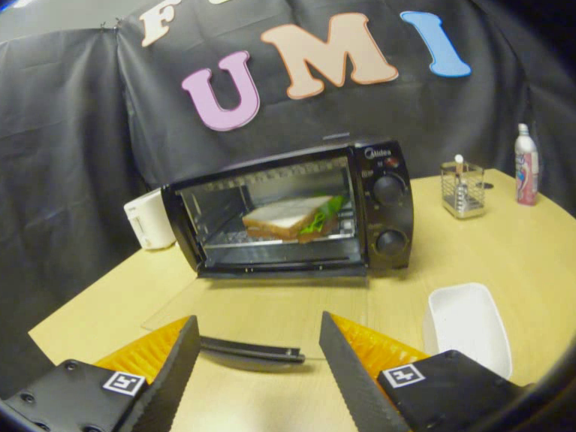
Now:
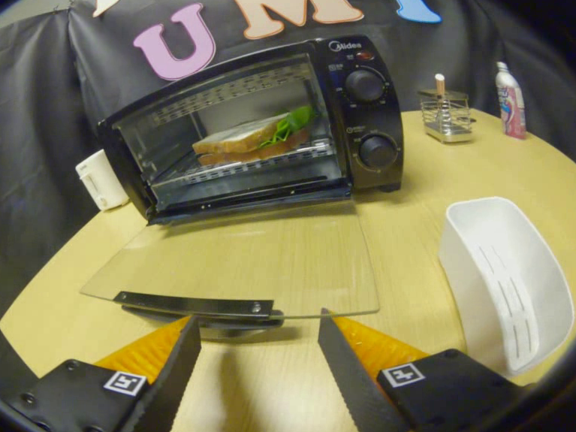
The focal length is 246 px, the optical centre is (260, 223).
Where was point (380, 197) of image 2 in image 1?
[390, 273]
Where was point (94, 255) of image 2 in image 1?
[139, 292]
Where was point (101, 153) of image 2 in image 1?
[153, 201]
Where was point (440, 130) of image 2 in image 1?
[454, 206]
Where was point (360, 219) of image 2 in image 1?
[370, 292]
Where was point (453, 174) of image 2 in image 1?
[456, 251]
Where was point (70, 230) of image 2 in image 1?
[110, 261]
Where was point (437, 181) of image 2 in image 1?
[440, 259]
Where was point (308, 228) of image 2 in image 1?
[328, 297]
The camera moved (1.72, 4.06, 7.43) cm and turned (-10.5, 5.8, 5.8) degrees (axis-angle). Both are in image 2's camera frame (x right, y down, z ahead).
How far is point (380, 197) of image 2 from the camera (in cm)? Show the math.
Same point in image 1: (390, 273)
Lens distortion: too large to triangulate
Depth by eye ≈ 26.3 cm
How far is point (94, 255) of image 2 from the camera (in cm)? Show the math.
Same point in image 1: (139, 292)
Lens distortion: too large to triangulate
Depth by eye ≈ 36.3 cm
